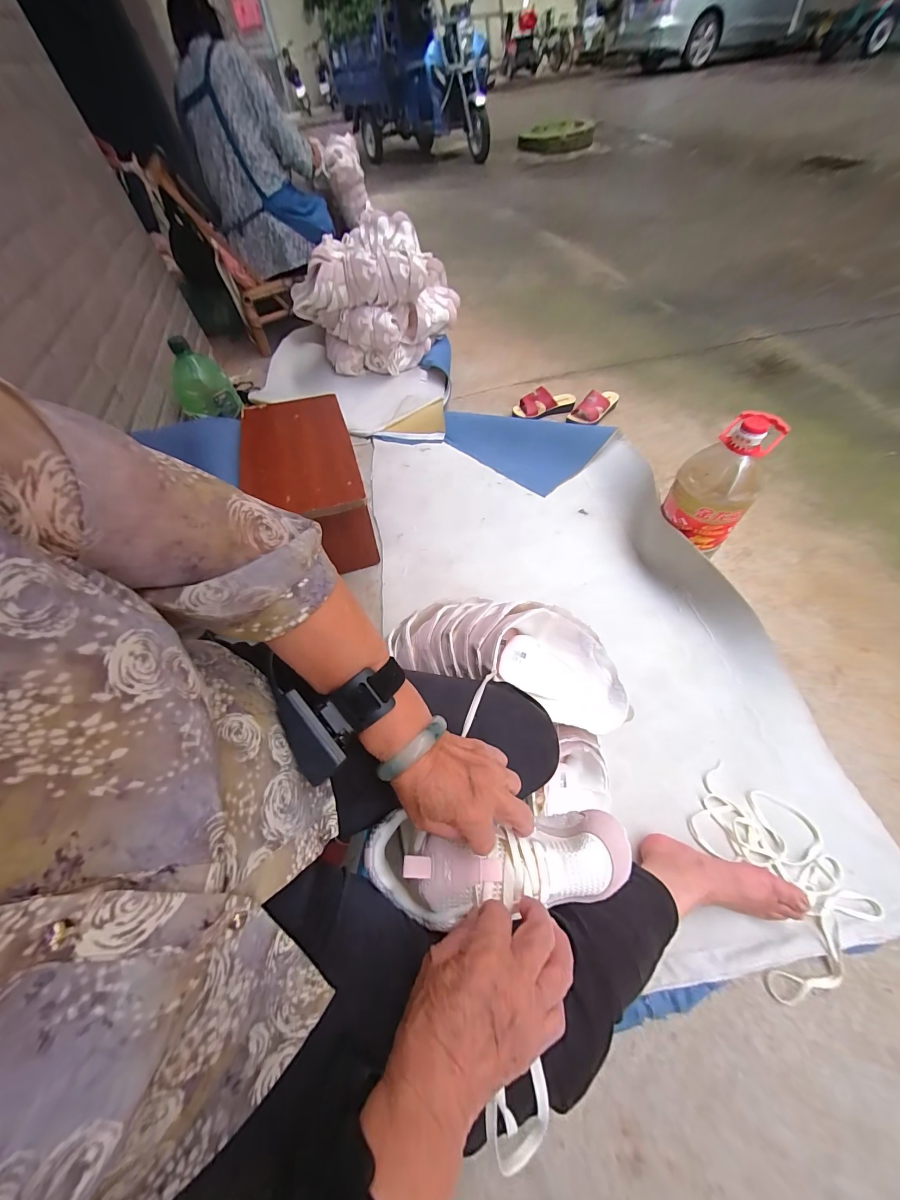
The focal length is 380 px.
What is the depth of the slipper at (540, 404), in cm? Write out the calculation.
Edge pixels: (514, 406), (574, 406)
Physical span across the view: about 20.1 cm
Apparent span = 574 - 514 = 60 px
Distance from the camera = focal length * physical span / apparent span = 380 * 20.1 / 60 = 127.3 cm
